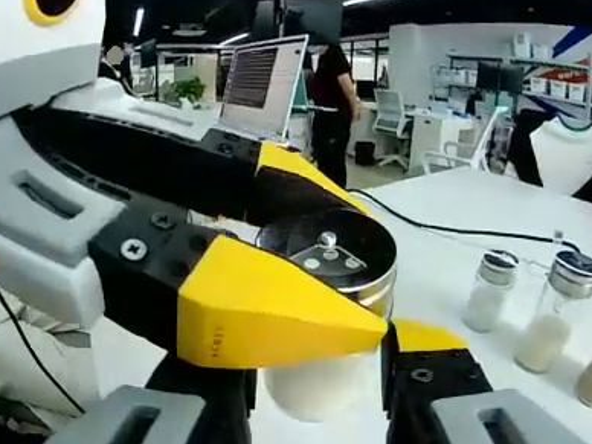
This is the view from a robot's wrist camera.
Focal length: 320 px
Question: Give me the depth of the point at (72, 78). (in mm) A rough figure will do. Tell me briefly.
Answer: Looks like 89 mm.

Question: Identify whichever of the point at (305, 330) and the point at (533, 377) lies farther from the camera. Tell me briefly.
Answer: The point at (533, 377), I'd say.

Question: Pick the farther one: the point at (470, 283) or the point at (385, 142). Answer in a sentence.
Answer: I think the point at (385, 142).

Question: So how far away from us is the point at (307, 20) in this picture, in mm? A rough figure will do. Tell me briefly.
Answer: Looks like 1697 mm.

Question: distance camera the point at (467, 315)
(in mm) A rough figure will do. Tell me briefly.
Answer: Approximately 331 mm.

